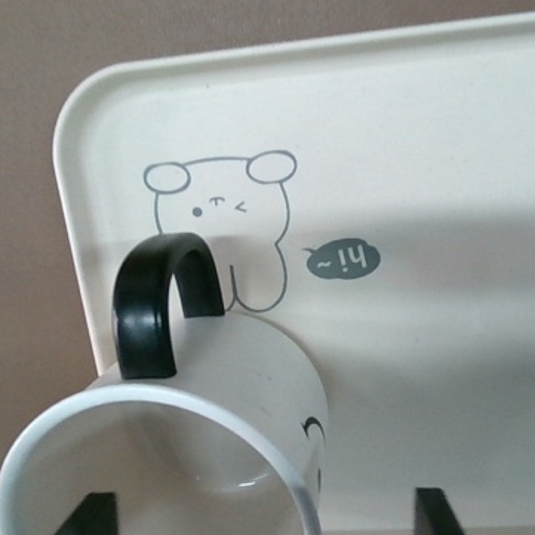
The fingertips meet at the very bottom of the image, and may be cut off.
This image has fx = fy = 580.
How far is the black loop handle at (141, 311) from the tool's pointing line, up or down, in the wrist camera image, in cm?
up: 5.7
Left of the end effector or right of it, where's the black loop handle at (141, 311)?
left
